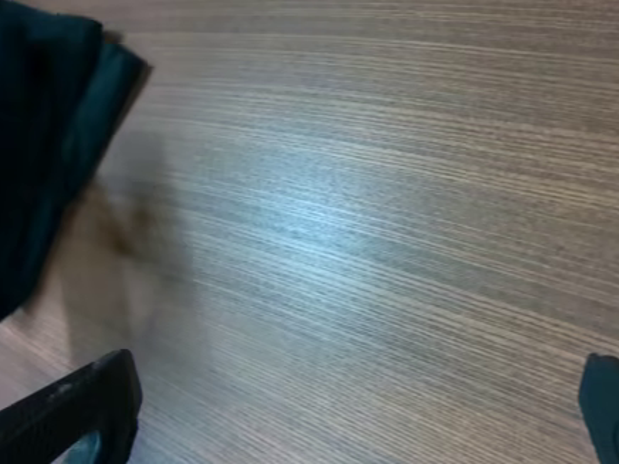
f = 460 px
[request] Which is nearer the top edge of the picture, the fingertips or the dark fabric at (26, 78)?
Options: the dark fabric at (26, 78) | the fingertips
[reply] the dark fabric at (26, 78)
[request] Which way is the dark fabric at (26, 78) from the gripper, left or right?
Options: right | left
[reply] left
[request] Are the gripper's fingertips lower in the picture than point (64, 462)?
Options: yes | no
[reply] no
